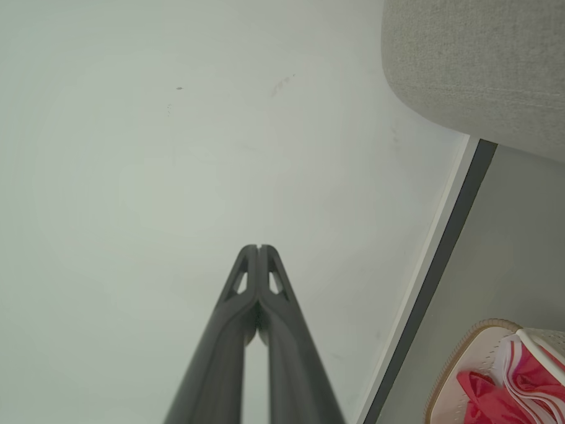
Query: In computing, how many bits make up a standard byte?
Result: Eight bits
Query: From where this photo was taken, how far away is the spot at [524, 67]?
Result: Approx. 0.197 m.
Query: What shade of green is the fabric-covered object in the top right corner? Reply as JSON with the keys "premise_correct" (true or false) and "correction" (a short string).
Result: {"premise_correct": false, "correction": "The fabric-covered object in the top right corner is grey, not green."}
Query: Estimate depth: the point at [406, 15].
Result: Approx. 0.313 m.
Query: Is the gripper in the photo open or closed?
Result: Closed, tips together
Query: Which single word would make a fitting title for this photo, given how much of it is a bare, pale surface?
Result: Emptiness
